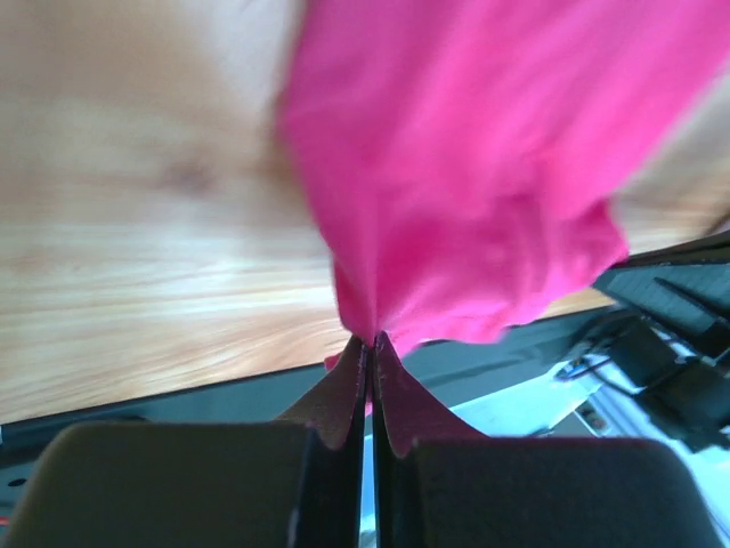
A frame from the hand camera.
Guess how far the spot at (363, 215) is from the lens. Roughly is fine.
about 7 in
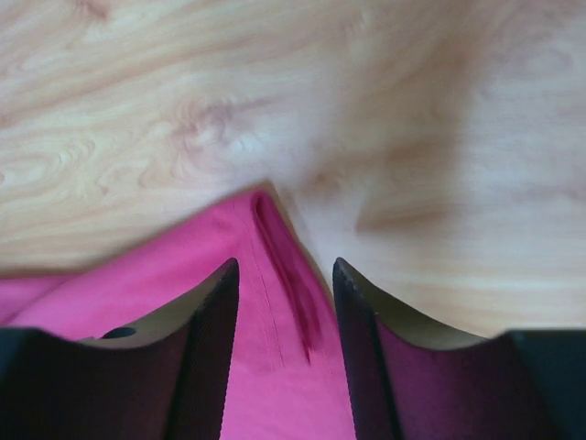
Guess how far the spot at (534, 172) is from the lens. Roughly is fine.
about 5 in
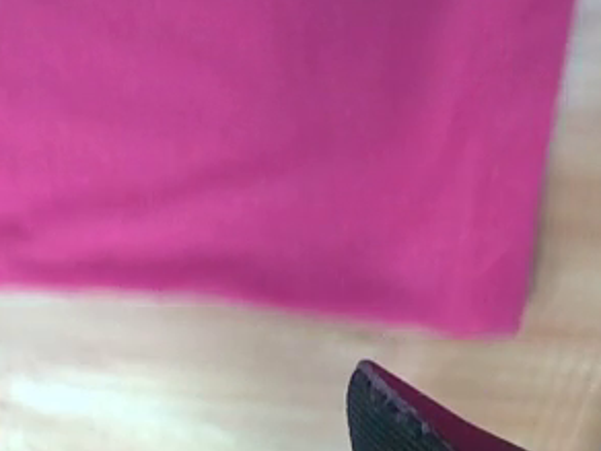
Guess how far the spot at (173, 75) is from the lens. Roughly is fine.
about 9 in
